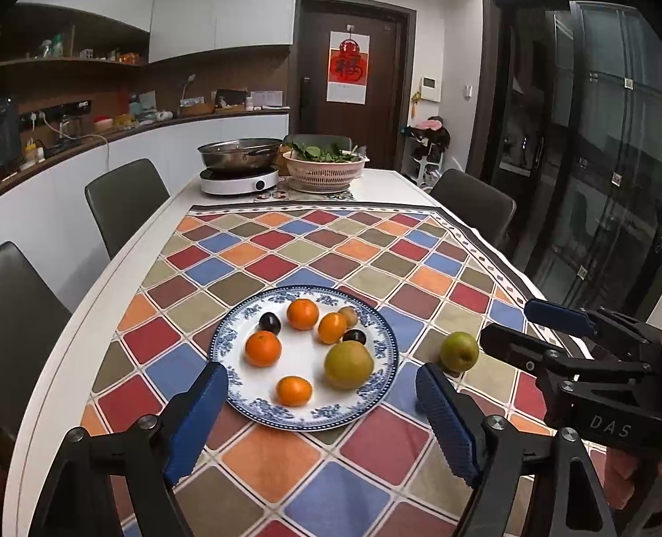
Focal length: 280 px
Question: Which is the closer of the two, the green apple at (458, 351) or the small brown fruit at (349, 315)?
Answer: The green apple.

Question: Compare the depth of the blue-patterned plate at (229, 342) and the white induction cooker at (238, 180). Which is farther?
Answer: The white induction cooker.

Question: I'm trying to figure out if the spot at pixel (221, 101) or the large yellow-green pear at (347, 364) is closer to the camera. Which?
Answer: The large yellow-green pear at (347, 364).

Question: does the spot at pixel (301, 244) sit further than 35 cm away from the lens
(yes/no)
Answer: Yes.

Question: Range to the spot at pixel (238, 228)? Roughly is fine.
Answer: Approximately 60 cm.

